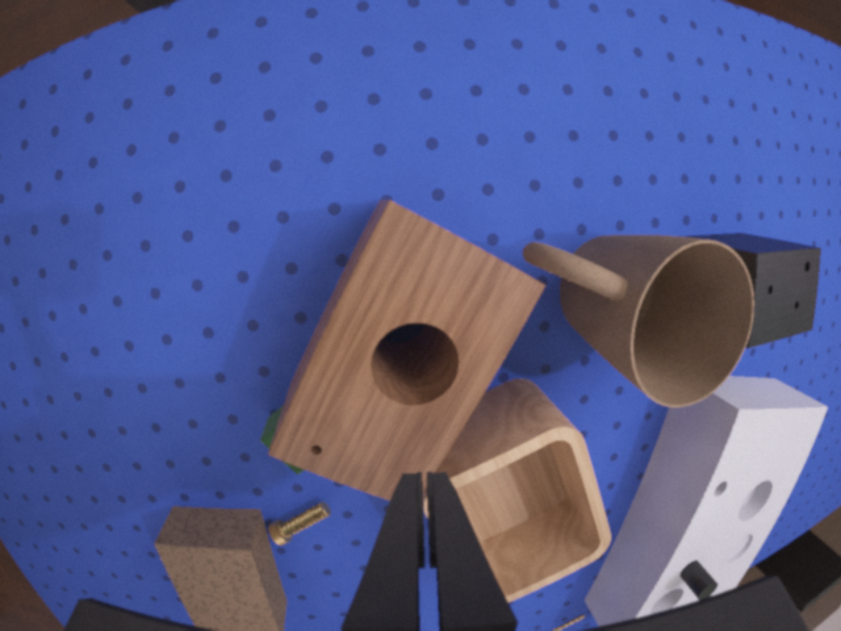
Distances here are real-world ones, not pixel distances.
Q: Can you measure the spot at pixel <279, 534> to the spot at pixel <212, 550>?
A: 0.043 m
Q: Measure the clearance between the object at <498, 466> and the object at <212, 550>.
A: 0.102 m
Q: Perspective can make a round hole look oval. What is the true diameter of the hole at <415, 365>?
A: 0.031 m
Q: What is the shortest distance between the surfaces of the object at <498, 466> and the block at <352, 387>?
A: 0.010 m
